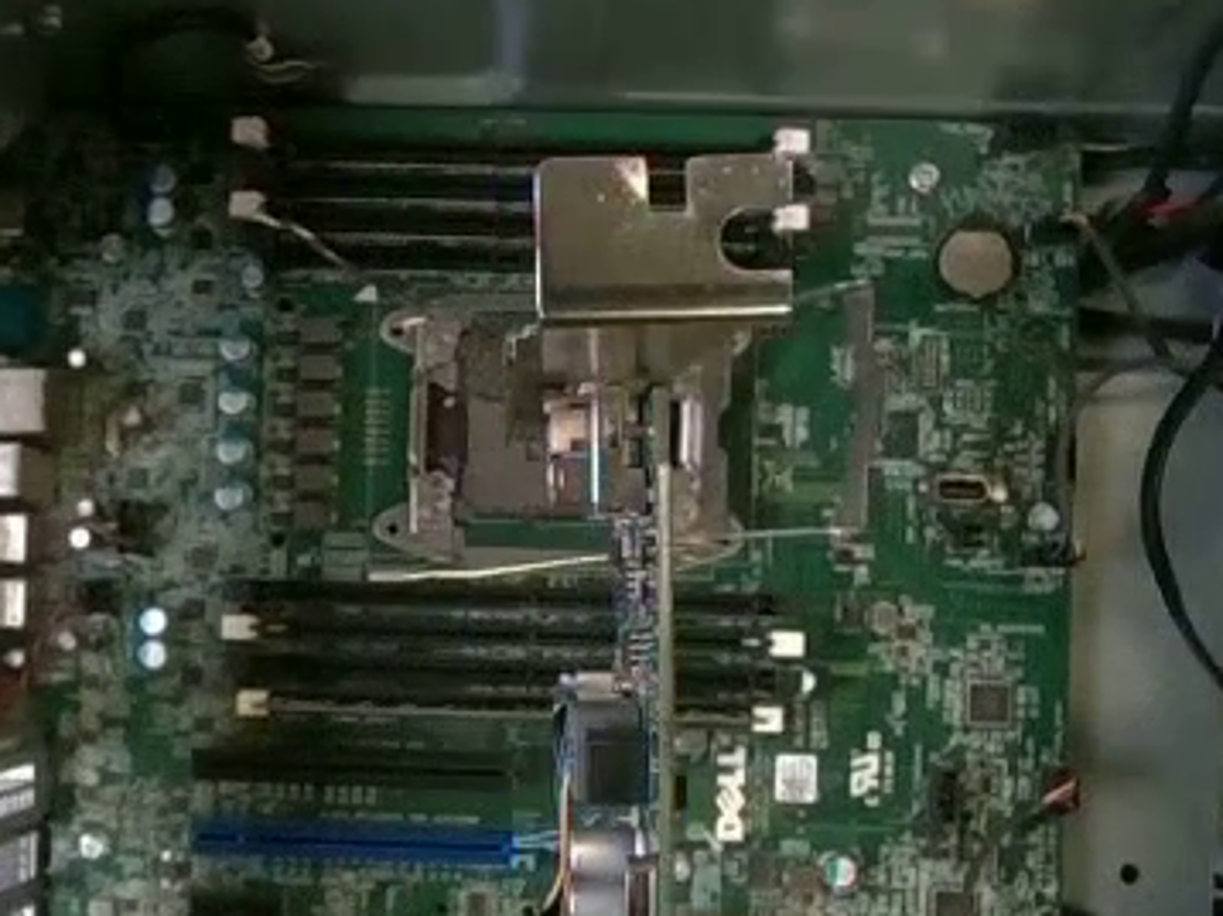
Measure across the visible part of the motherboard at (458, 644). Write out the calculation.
True size ≈ 28.5 cm
Edges: (43, 649), (1068, 637)
Size in pixels = sqrt((1068 - 43)^2 + (649 - 637)^2) = 1025 px
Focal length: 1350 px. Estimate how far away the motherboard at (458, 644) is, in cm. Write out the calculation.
Depth = focal length * true size / size in pixels = 1350 * 28.5 / 1025 = 37.5 cm
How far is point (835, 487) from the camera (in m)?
0.37
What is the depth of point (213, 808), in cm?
37.9
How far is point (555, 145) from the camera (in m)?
0.37
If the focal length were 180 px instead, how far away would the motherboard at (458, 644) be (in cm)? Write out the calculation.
Depth = focal length * true size / size in pixels = 180 * 28.5 / 1025 = 5.0 cm
